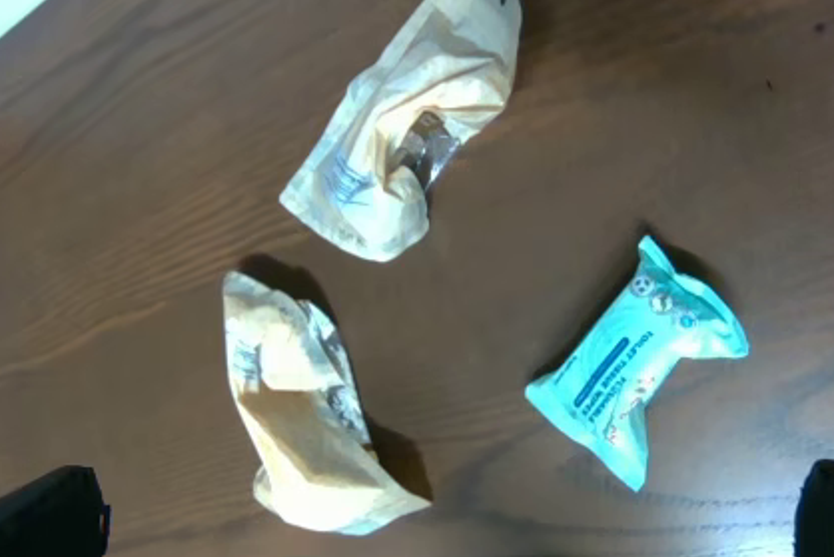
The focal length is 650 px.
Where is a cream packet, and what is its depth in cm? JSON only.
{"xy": [437, 78], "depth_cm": 40.2}
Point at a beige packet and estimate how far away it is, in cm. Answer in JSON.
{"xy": [322, 482], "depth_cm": 42.8}
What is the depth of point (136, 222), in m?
0.589
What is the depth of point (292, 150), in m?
0.514
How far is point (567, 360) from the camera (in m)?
0.375
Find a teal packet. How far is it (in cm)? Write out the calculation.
Position in the image: (669, 322)
Endpoints: (579, 442), (703, 285)
Size in pixels = √((703 - 579)² + (442 - 285)²) = 200 px
True size ≈ 11.0 cm
Depth = focal length · true size / size in pixels = 650 · 11.0 / 200 = 35.8 cm
